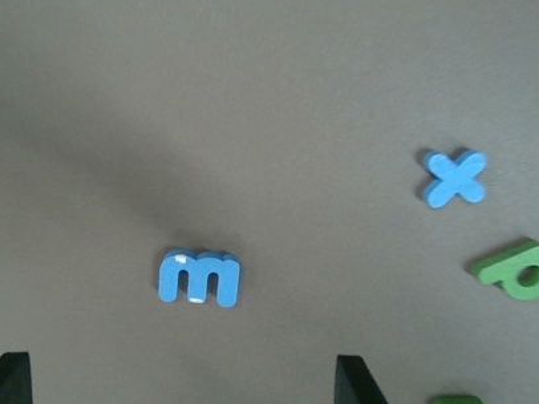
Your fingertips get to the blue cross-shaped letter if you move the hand 0.11 metres right, 0.06 metres up and 0.06 metres forward.
